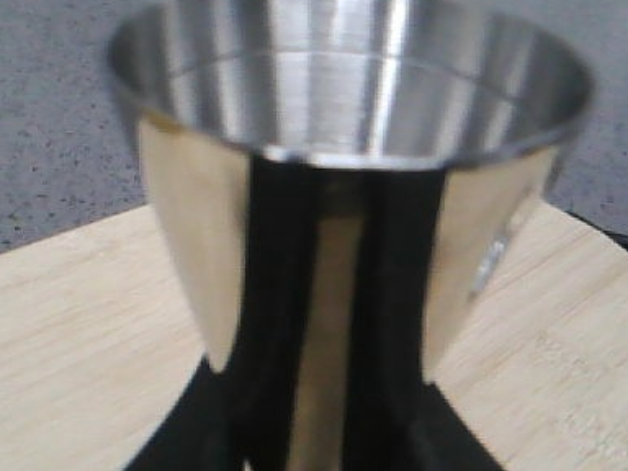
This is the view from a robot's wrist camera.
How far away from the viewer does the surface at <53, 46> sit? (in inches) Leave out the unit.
16.1
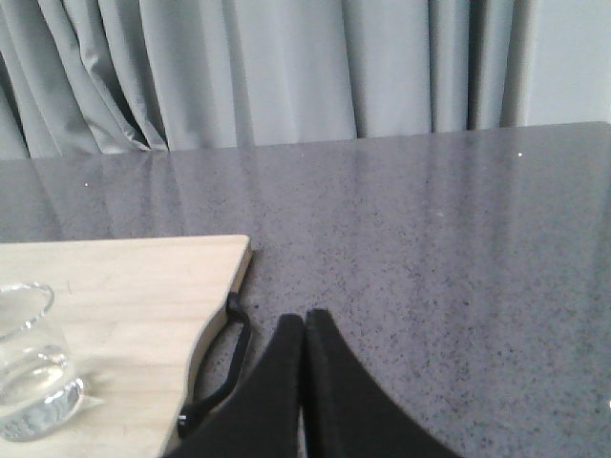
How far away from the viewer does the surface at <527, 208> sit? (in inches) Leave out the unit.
17.5
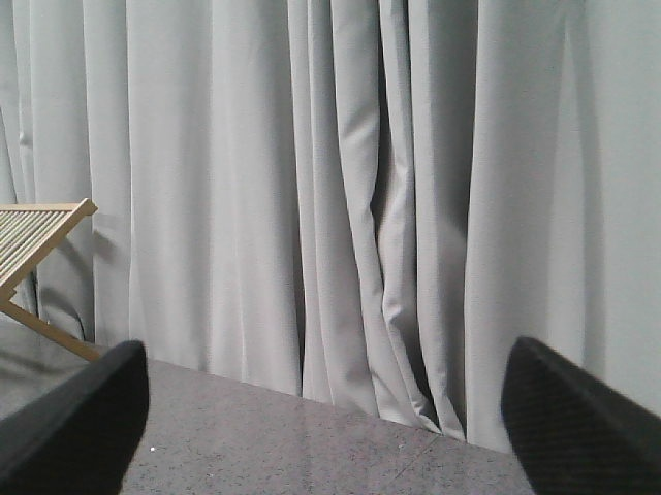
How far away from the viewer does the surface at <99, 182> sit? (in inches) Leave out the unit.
34.9
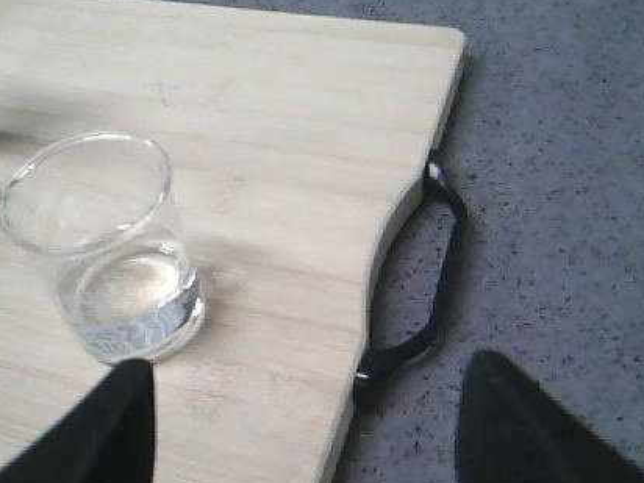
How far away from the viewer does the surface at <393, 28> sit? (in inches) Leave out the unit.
14.1
